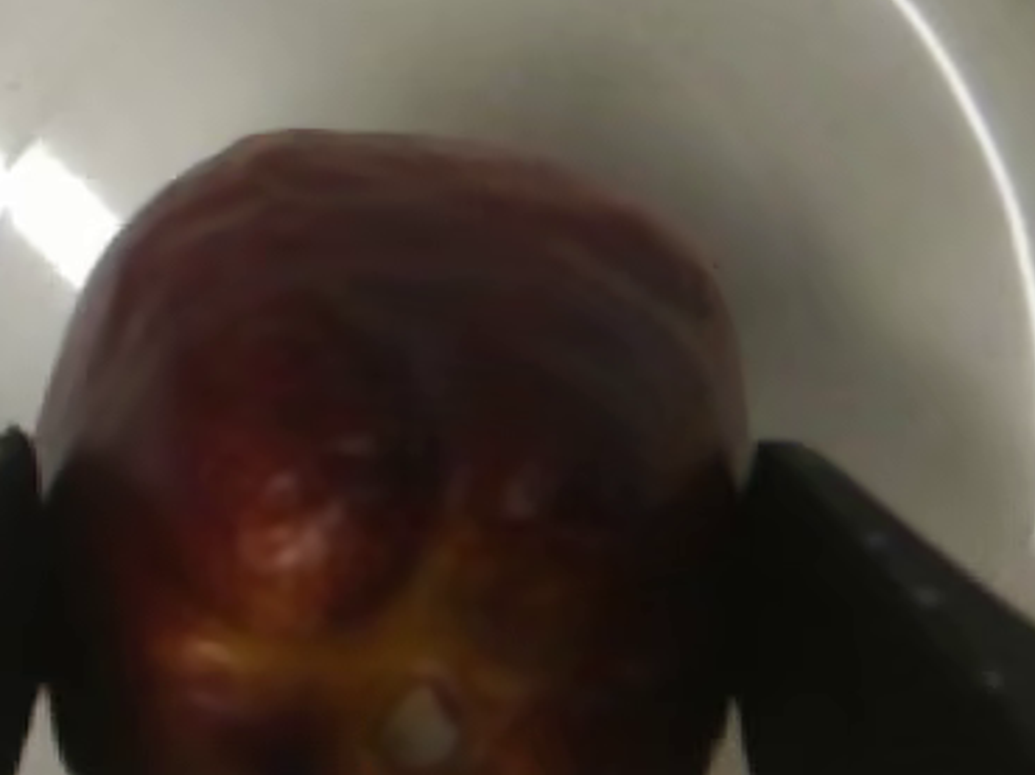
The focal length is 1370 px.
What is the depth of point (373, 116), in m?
0.188
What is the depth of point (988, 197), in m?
0.191
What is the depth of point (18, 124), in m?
0.183
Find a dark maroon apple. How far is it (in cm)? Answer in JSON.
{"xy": [390, 421], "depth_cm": 9.6}
